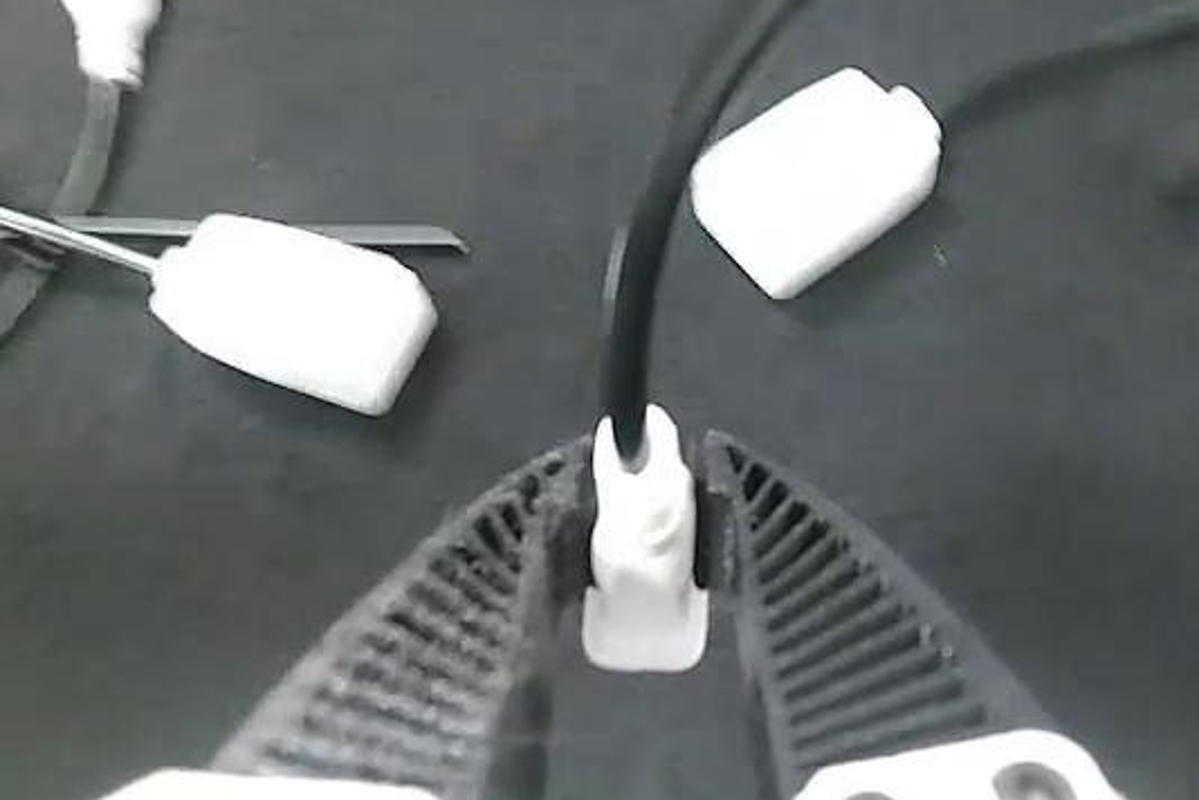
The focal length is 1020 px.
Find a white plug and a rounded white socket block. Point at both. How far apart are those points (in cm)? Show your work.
White plug: pixel (645, 580), depth ≈ 12.1 cm
Rounded white socket block: pixel (816, 183), depth ≈ 22.1 cm
Offset across the image ≈ 6.8 cm
Depth offset = 22.1 − 12.1 = 10.0 cm
Total distance = √(offset across the image² + depth offset²) = √(6.8² + 10.0²) = 12.1 cm
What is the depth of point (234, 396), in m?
0.227
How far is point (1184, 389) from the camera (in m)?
0.211
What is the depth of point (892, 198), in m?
0.226
